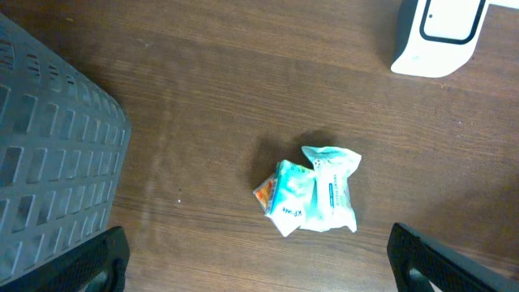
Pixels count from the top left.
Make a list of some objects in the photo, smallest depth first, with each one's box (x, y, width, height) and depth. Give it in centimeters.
gray plastic basket: [0, 14, 131, 272]; 23.3 cm
white device: [391, 0, 128, 78]; 34.5 cm

